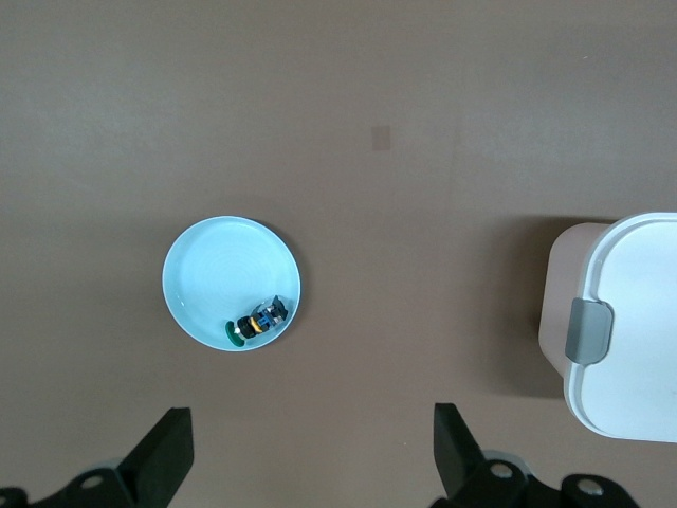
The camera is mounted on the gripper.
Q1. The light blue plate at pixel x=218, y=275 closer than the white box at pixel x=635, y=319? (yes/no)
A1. No.

